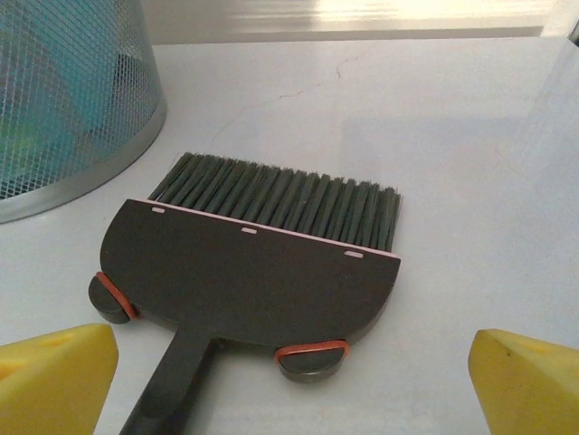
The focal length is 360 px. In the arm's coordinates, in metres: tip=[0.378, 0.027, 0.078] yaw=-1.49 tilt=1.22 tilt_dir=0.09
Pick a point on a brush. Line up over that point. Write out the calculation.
Brush: at (253, 267)
Where the gripper would land: (296, 414)
Gap right in the image ≈ -0.019 m
Gap up in the image ≈ 0.060 m
Image right, in the arm's axes = (cos(yaw), sin(yaw)) = (cos(-1.49), sin(-1.49)) = (0.081, -0.997)
Image up, in the arm's axes = (-sin(yaw), cos(yaw)) = (0.997, 0.081)
Move = gap right × image right + gap up × image up = -0.019 × (0.081, -0.997) + 0.060 × (0.997, 0.081) = (0.058, 0.024) m
Goal = tip + move = (0.378, 0.027) + (0.058, 0.024) = (0.436, 0.051) m
Length of the move = √(0.058² + 0.024²) = 0.063 m
Lined up already (within 0.02 m)? 0.063 ≥ 0.02, so no
